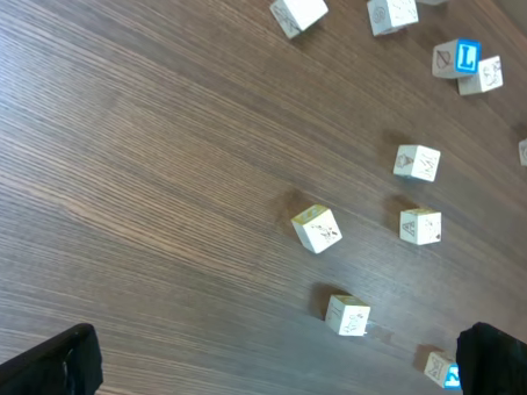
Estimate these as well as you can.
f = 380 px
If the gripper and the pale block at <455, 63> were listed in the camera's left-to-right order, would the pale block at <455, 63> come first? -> no
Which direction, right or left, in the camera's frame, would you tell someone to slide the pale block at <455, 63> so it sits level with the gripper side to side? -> left
